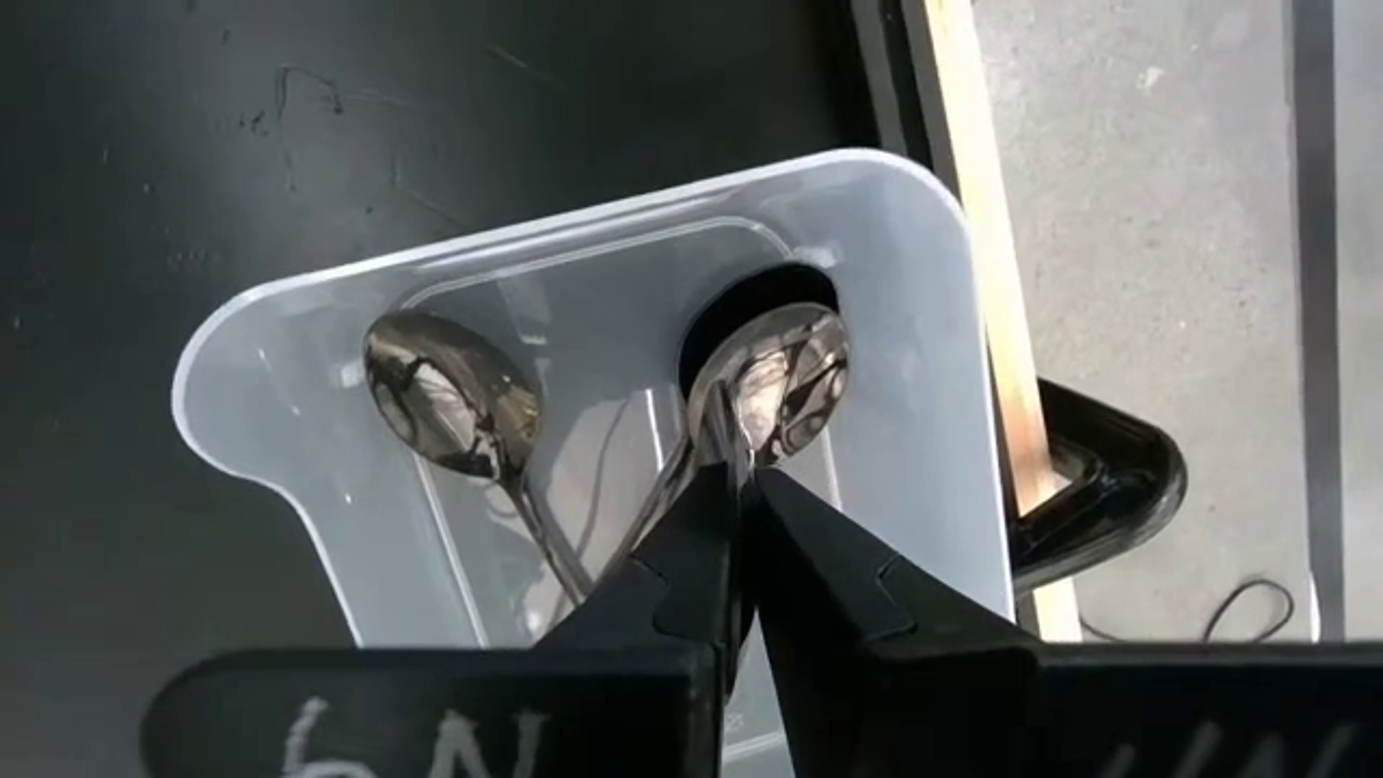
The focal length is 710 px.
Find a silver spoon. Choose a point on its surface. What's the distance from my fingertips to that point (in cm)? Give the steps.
Where the fingertips would meet: at (758, 506), depth: about 10.9 cm
Silver spoon: at (459, 400), depth: about 18.5 cm
Ahead = object depth - fingertip depth = 18.5 - 10.9 = 7.6 cm
Right of the fingertips: about -7.2 cm
Down from the fingertips: about -1.5 cm
Total distance = sqrt(ahead^2 + right^2 + down^2) = sqrt(7.6^2 + (-7.2)^2 + (-1.5)^2) = 10.6 cm
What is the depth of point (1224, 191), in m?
1.11
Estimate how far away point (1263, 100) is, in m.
1.09
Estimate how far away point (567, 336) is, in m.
0.21
